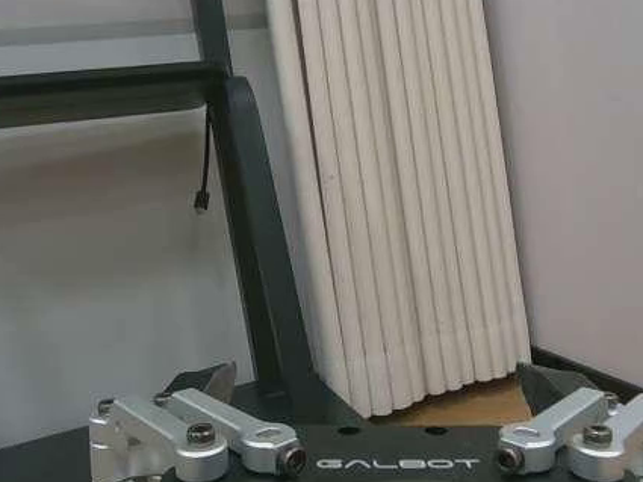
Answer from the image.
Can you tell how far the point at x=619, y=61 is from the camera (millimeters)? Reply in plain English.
It's 784 mm away.
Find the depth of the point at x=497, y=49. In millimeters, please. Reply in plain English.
Maybe 1017 mm.
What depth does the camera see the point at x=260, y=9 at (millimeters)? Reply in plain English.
Approximately 1023 mm.
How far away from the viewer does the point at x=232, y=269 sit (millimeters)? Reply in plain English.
It's 1048 mm away.
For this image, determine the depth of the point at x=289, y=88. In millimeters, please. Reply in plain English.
The depth is 920 mm.
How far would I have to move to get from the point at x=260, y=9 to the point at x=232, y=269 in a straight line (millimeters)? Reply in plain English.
I'd say 454 mm.
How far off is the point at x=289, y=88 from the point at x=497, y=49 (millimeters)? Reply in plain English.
Straight line: 381 mm.
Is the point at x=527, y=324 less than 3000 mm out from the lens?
yes
